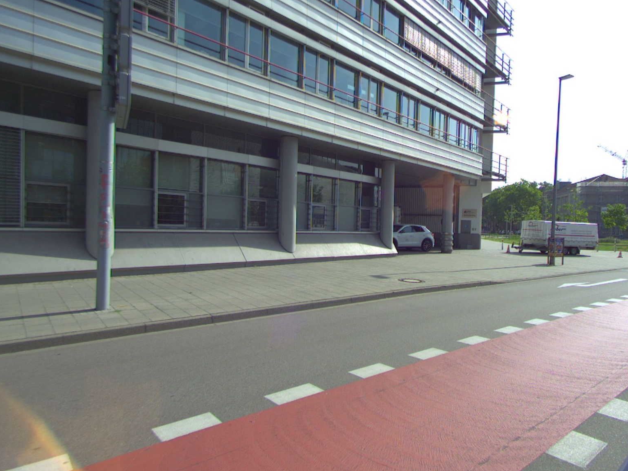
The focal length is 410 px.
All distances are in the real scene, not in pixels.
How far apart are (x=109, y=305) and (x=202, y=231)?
5872 mm

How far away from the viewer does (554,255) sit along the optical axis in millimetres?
18767

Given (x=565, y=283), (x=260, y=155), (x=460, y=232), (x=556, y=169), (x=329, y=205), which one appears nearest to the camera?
(x=565, y=283)

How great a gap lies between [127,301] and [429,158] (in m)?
15.8

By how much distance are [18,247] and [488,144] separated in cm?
2714

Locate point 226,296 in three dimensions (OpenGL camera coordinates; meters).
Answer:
(-1.68, -1.12, -7.92)

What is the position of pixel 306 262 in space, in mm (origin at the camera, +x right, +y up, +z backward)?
(-253, -914, -14305)

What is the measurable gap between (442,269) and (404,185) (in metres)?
16.4

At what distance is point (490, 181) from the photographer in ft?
91.4

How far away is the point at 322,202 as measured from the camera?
53.7 ft

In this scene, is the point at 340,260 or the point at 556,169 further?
the point at 556,169

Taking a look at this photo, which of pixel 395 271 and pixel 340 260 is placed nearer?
pixel 395 271

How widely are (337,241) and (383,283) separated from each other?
6.35 metres

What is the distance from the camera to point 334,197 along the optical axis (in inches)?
664

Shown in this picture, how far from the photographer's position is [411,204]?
2943 centimetres

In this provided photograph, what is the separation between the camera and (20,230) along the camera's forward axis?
31.2 feet

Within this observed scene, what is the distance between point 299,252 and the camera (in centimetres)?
1443

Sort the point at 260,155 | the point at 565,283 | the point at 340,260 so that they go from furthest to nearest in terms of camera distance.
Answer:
the point at 340,260 → the point at 260,155 → the point at 565,283

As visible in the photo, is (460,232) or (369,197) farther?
(460,232)

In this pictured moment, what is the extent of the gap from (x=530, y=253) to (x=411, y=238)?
7778 mm

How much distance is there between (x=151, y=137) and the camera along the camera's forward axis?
11521 mm

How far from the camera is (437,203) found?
2879cm

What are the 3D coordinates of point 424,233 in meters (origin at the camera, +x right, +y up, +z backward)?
(6.36, 0.11, -23.19)
